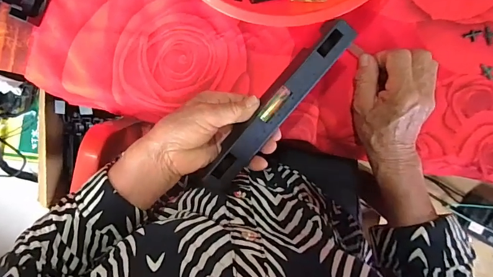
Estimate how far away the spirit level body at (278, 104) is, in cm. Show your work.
Edges: (348, 23), (205, 186)
Physical size ≈ 20.3 cm
Size in pixels = √((348 - 205)² + (186 - 23)²) = 217 px
Focal length ≈ 350 px
Distance = focal length · physical size / size in pixels = 350 · 20.3 / 217 = 32.7 cm
